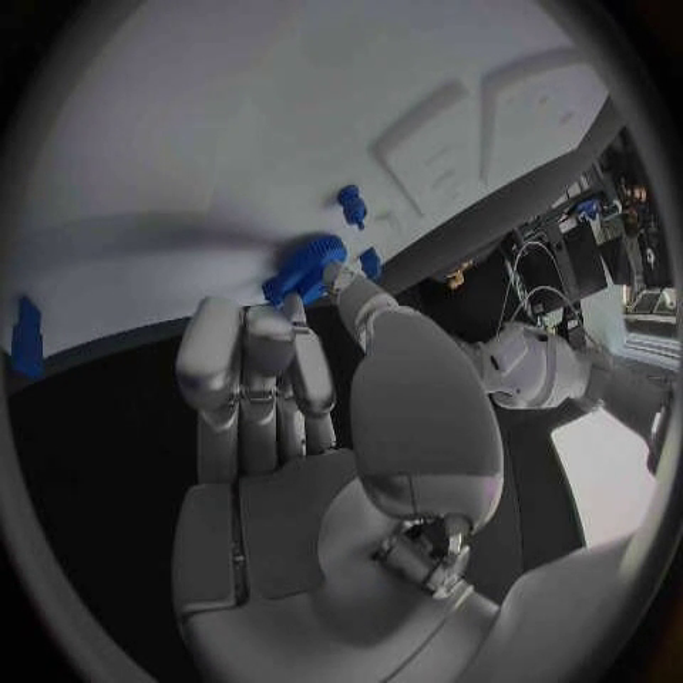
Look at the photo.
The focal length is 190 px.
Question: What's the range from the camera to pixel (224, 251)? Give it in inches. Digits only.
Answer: 3.9

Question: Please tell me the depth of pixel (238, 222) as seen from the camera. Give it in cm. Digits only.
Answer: 8.7

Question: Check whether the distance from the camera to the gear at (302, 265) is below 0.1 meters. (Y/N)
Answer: N.

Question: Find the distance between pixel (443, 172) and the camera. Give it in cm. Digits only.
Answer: 10.3

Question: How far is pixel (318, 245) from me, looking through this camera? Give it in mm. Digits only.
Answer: 138

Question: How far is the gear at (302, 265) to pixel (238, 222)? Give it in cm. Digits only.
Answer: 6.2

